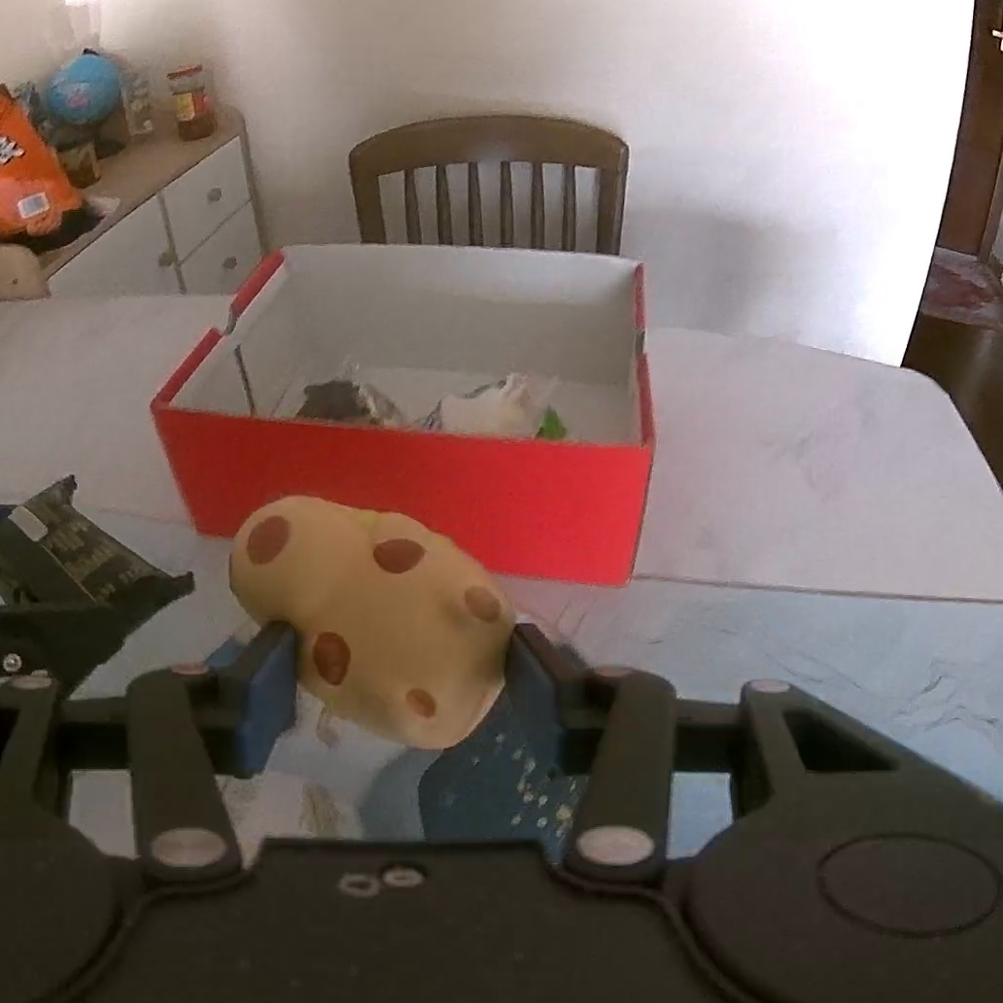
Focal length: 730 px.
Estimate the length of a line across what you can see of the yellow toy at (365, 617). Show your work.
True size ≈ 4.0 cm
Edge pixels: (324, 702), (414, 521)
Size in the image = sqrt((414 - 324)^2 + (702 - 521)^2) = 202 px
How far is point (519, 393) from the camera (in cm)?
42.6
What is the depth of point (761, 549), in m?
0.415
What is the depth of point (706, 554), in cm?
41.7
